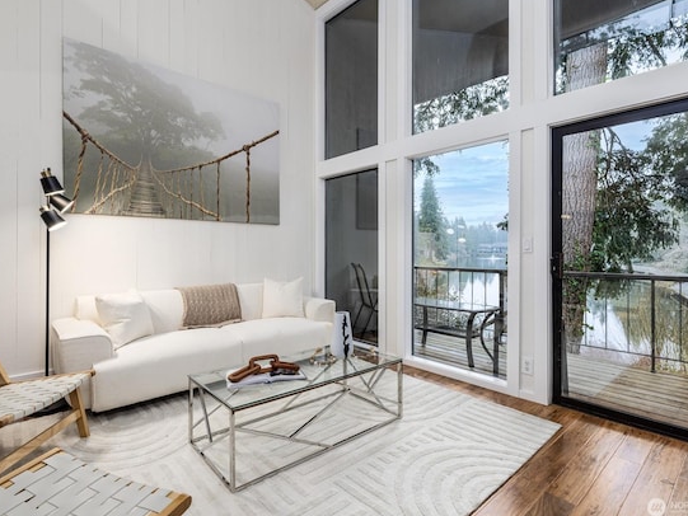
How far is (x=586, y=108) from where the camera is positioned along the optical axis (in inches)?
102

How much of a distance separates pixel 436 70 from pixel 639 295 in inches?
97.6

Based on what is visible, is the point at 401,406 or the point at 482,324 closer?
the point at 401,406

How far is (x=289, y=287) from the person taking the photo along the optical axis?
394 cm

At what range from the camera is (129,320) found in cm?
280

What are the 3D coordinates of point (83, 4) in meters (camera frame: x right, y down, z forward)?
(-2.13, -2.07, 3.04)

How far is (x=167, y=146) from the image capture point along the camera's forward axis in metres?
3.49

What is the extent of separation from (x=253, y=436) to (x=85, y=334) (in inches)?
51.0

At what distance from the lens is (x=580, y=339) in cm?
273

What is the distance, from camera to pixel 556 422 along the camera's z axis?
249 cm

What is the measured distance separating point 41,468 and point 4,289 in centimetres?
210

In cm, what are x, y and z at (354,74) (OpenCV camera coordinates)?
(11, -208, 431)

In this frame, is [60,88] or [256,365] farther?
[60,88]

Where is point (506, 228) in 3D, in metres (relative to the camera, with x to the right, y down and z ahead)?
(1.31, -0.24, 3.10)

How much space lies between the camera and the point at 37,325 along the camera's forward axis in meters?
2.87

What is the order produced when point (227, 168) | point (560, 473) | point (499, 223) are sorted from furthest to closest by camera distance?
1. point (227, 168)
2. point (499, 223)
3. point (560, 473)

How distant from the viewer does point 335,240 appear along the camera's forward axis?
4558 millimetres

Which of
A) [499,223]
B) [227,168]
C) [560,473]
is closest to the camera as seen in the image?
[560,473]

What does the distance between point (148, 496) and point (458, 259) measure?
2.88m

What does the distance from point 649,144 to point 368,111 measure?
8.24 ft

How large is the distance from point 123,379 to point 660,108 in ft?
12.4

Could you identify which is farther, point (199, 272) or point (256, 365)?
point (199, 272)

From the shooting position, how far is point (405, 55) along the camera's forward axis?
3.70m
